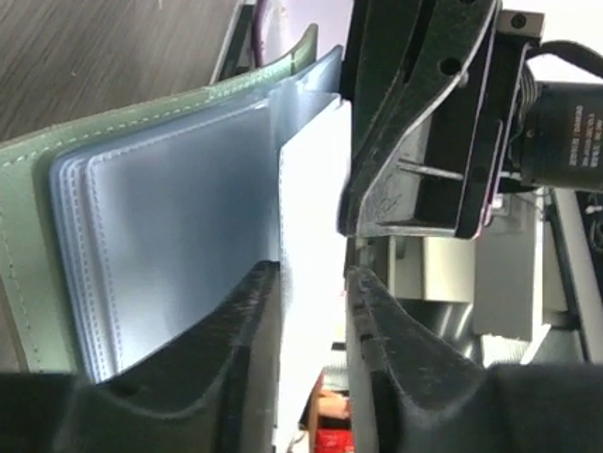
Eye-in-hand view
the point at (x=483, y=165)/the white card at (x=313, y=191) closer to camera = white card at (x=313, y=191)
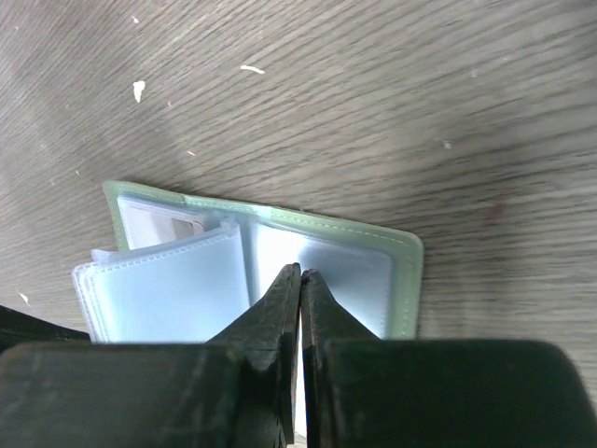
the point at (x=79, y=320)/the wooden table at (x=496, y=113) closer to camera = wooden table at (x=496, y=113)
